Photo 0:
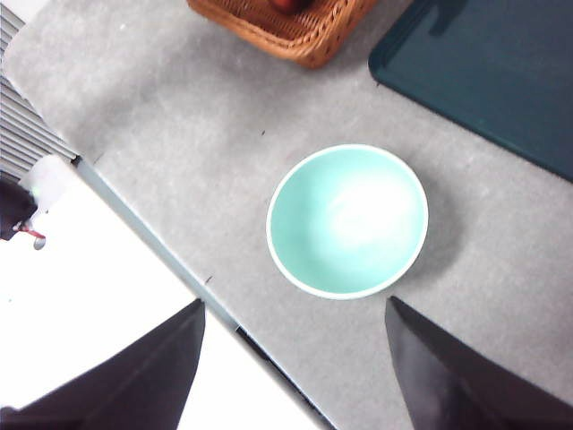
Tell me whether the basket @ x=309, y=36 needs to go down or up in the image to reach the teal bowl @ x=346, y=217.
down
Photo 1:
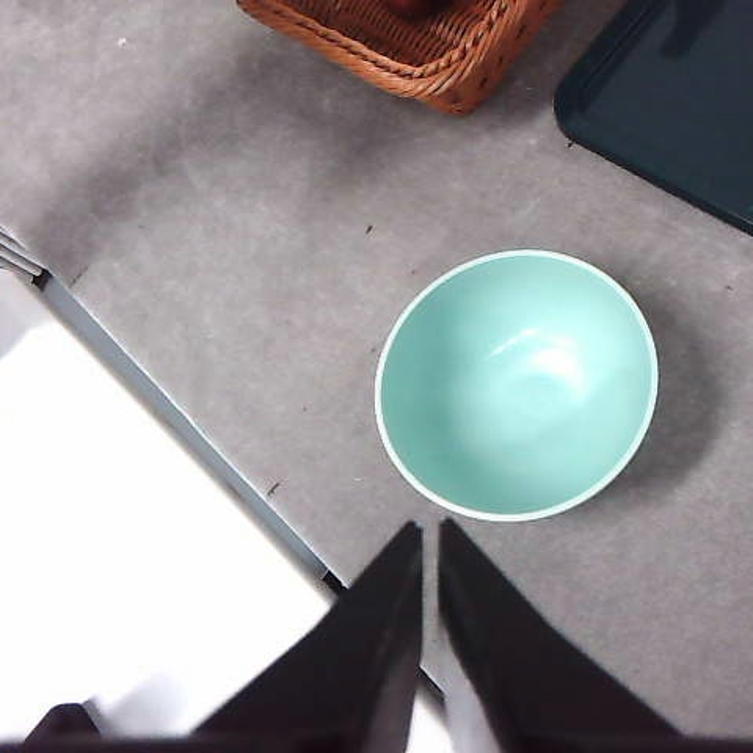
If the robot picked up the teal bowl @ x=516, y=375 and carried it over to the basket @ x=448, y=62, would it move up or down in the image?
up
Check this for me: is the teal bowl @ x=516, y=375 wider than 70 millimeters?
yes
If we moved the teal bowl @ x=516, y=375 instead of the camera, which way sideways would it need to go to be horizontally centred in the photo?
left
